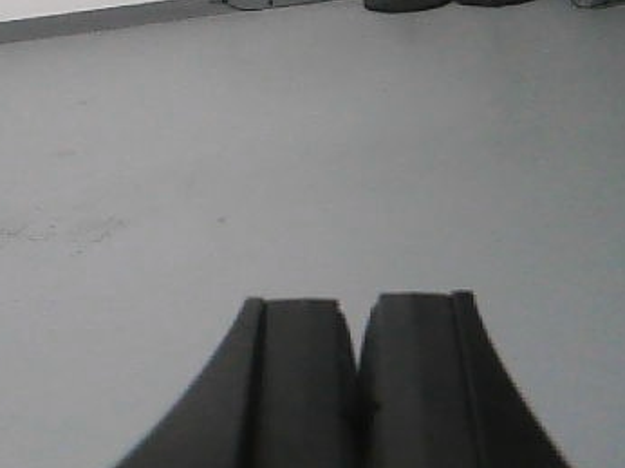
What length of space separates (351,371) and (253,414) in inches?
0.62

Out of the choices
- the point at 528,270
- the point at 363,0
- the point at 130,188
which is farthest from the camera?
the point at 363,0

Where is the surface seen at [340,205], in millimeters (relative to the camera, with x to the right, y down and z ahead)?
(70, -70, 2188)

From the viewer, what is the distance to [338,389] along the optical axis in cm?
11.7

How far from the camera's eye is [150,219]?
2.24 meters

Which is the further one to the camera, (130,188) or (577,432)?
(130,188)

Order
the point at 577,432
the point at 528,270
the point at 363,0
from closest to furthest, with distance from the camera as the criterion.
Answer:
the point at 577,432 < the point at 528,270 < the point at 363,0

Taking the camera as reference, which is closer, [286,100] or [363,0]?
[286,100]

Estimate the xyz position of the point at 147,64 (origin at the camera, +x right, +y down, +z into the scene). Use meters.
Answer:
(-0.633, -0.651, 3.403)

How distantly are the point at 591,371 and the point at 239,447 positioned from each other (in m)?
1.52

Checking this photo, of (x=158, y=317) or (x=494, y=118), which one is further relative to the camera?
(x=494, y=118)

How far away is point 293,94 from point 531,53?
85.0 centimetres

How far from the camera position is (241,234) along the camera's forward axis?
6.934ft

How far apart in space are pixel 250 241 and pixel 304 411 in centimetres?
196.4

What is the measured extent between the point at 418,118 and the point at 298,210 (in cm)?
63.4

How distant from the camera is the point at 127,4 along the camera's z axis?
391.0 centimetres

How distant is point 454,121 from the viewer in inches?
101.11

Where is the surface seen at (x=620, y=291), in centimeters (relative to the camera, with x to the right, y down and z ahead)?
(59.6, 11.2, 172.4)

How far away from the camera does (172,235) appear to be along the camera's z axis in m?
2.14

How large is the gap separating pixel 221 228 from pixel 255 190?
0.666 feet

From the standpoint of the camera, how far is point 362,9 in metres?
3.80

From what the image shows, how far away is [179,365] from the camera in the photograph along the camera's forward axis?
1689 millimetres

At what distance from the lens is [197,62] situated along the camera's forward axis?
3358 millimetres
